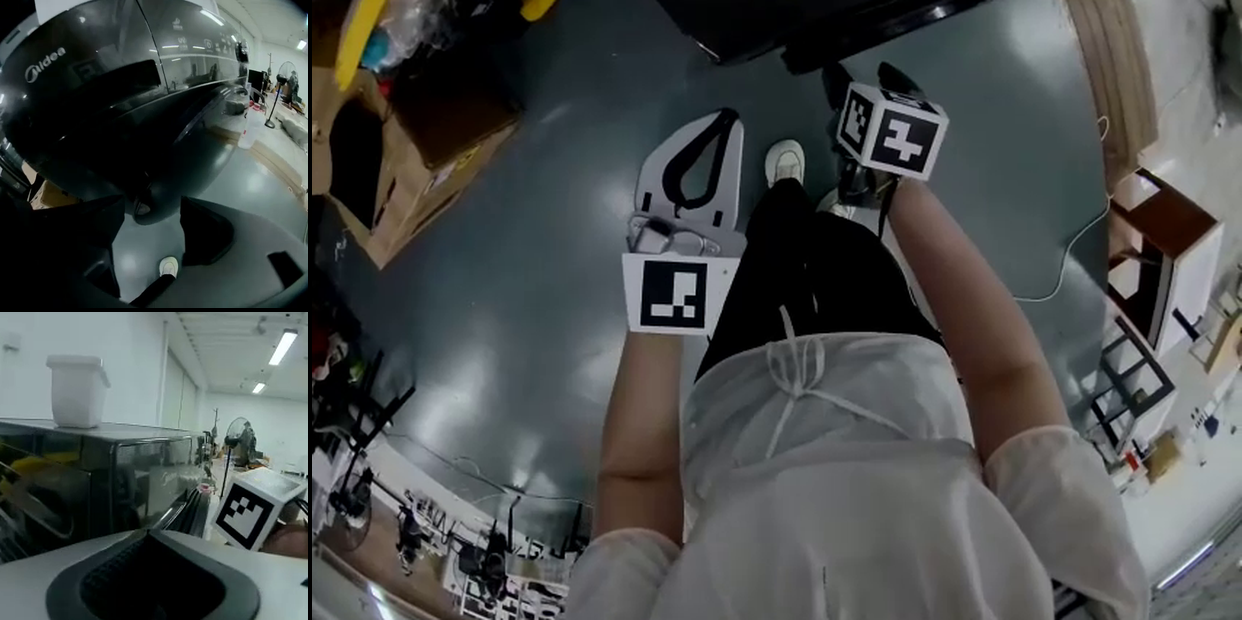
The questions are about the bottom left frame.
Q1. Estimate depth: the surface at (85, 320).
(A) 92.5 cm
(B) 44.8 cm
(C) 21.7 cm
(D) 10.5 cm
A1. A

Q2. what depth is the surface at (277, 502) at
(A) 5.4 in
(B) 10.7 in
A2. A

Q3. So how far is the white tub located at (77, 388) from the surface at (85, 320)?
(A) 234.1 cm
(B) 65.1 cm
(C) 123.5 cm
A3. C

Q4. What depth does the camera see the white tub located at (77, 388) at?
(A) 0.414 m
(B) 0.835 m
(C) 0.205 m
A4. C

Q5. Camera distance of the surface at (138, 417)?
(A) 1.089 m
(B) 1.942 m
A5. B

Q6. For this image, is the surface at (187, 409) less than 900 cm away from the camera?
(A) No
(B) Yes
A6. B

